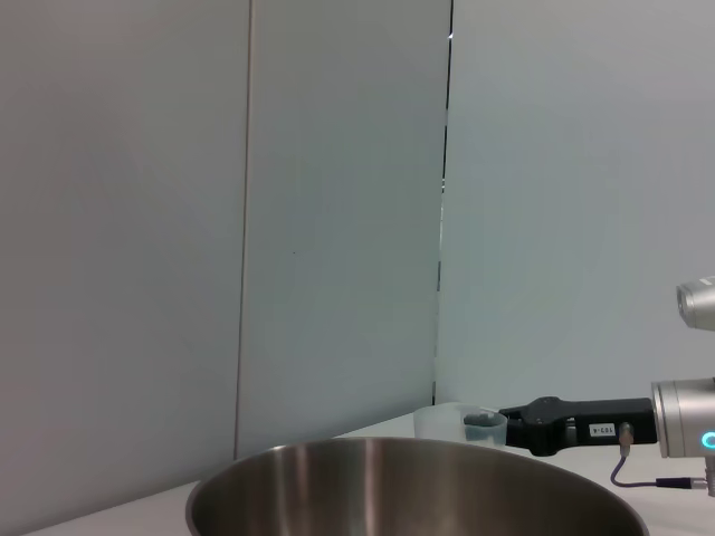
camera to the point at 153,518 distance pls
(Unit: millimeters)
The camera is separated from the point at 153,518 by 523 mm.
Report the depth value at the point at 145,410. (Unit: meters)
The camera is separated from the point at 145,410 by 0.573 m.
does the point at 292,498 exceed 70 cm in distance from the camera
Nope
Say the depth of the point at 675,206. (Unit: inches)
From where the picture was taken, the point at 675,206 is about 30.8 in away.
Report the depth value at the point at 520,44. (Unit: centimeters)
Along the camera's viewing axis, the point at 520,44 is 88.1 cm out.
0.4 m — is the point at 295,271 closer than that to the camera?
Nope
